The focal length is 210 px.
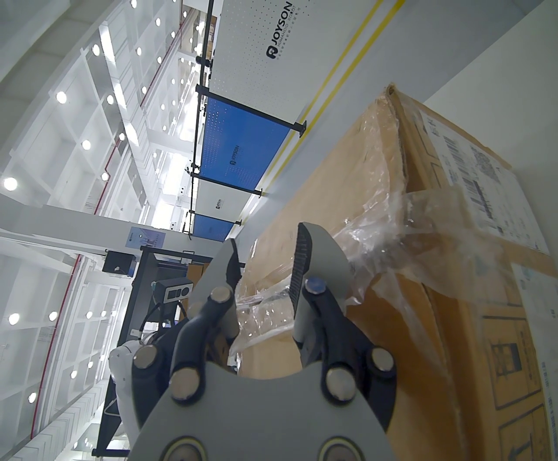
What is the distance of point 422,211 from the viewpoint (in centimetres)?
8.0

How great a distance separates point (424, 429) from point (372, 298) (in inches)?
1.95

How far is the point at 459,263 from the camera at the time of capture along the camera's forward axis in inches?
2.95

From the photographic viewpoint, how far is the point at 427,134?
102 mm

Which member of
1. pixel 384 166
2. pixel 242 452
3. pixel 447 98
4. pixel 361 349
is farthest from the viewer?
pixel 447 98

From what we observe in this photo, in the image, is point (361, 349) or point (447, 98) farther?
point (447, 98)

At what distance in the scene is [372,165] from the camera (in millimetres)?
112

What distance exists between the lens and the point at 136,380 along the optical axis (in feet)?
0.214

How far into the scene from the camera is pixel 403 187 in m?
0.088

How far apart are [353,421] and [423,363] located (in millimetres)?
45

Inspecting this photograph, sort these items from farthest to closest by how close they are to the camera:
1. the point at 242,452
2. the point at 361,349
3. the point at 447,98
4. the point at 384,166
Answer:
the point at 447,98
the point at 384,166
the point at 361,349
the point at 242,452

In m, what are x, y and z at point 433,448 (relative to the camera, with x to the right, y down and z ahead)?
(0.057, 0.073, 0.062)

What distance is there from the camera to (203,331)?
72 mm

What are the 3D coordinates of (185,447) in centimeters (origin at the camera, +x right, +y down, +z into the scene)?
(-1.8, 4.8, 4.5)

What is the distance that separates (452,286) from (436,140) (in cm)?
7.8

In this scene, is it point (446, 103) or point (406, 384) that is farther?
point (446, 103)

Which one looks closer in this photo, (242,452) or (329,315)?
(242,452)

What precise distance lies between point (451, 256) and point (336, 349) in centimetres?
5.8

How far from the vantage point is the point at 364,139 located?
126 mm

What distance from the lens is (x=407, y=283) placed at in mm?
83

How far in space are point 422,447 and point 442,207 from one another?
0.287 feet

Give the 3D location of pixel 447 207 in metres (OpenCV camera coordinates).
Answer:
(0.073, -0.010, 0.080)

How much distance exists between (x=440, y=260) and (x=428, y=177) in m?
0.037
